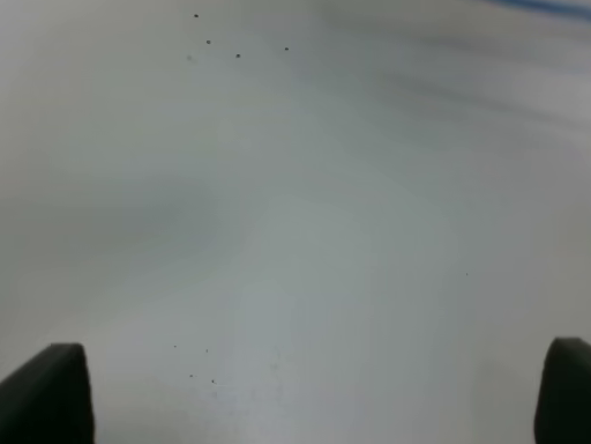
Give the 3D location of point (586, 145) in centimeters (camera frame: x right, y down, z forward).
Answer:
(18.7, -4.9, 45.5)

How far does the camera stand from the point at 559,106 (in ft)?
1.55

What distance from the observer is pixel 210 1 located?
20.79 inches

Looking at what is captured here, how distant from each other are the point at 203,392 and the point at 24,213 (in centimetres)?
16.2

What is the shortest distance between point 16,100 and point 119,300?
0.574ft

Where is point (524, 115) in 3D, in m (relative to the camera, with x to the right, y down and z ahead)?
(0.152, -0.071, 0.469)

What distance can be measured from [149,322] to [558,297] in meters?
0.23

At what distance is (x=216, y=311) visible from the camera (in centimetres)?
39.5

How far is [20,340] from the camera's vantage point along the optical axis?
387mm

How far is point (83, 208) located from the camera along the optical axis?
43.2cm

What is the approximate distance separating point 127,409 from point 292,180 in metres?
0.17

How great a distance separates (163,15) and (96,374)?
0.28m

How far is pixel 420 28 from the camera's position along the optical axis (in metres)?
0.51

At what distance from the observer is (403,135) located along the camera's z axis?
18.15 inches

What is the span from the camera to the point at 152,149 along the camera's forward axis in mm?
456

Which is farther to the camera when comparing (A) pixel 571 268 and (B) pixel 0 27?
(B) pixel 0 27

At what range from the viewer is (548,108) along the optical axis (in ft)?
1.55

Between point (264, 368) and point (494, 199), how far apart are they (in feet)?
0.58

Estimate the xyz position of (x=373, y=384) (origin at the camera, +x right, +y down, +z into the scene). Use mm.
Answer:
(41, 85, 372)
